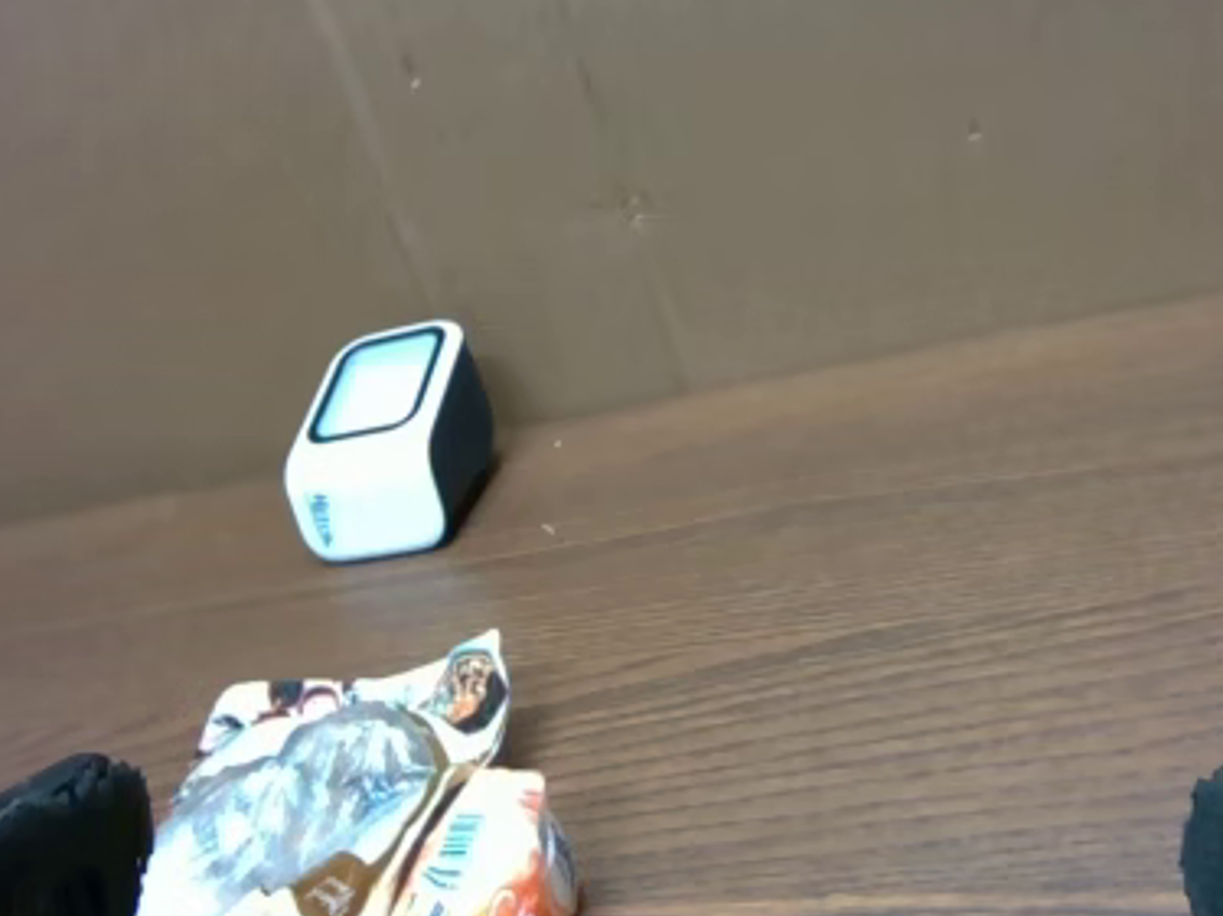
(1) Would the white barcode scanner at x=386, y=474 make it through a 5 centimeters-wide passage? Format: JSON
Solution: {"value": false}
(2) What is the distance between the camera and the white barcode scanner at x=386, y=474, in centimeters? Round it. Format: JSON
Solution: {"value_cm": 56}
